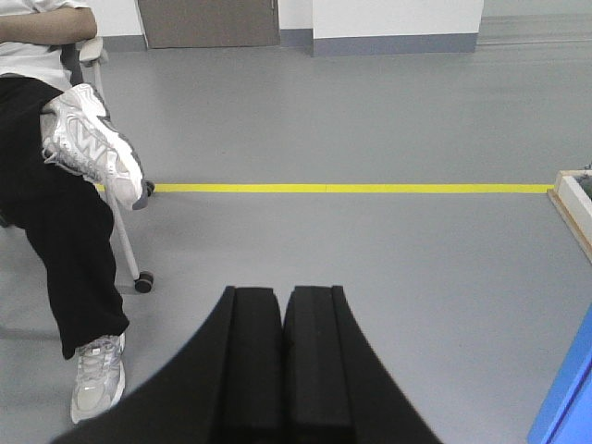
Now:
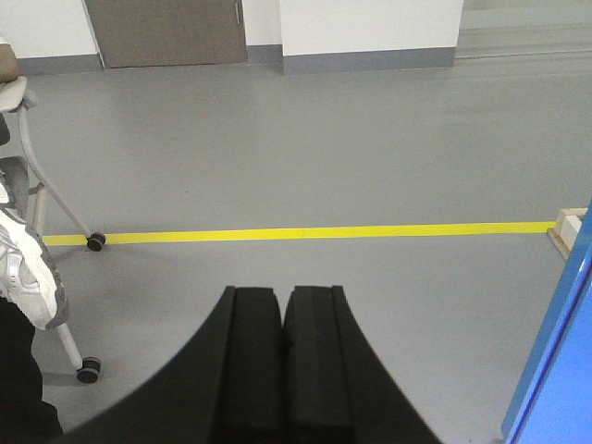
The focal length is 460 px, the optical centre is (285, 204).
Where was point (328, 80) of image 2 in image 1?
[355, 62]
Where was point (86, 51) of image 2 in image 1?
[132, 32]
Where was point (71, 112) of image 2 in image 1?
[119, 85]
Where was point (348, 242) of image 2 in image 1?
[365, 196]
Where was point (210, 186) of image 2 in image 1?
[244, 148]
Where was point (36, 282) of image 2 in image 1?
[127, 172]
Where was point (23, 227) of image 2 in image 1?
[116, 134]
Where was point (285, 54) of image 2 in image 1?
[315, 37]
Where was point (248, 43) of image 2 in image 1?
[281, 27]
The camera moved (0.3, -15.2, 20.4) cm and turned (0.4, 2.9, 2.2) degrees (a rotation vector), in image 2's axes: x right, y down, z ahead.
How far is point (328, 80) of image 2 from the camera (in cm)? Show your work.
Match in image 1: (355, 62)
Lens distortion: small
With the camera's turn undone = (355, 62) rotated by (-0.4, -2.9, -2.2) degrees = (326, 64)
Disparity in y = 64 − 80 = -16 px
Pixels from centre = 64 − 204 = -140 px
Depth = (focal length × move down − pixels from centre × move ahead) / disparity = (460 × (-15.2) − (-140) × 20.4) / (-16) = (-6992 − (-2856)) / (-16) = -4136 / (-16) = 258.5 cm
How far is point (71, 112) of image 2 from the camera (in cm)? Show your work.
Match in image 1: (119, 85)
Lens distortion: small
With the camera's turn undone = (119, 85) rotated by (-0.4, -2.9, -2.2) degrees = (88, 93)
Disparity in y = 93 − 112 = -19 px
Pixels from centre = 93 − 204 = -111 px
Depth = (focal length × move down − pixels from centre × move ahead) / disparity = (460 × (-15.2) − (-111) × 20.4) / (-19) = (-6992 − (-2264.4)) / (-19) = -4727.6 / (-19) = 248.8 cm
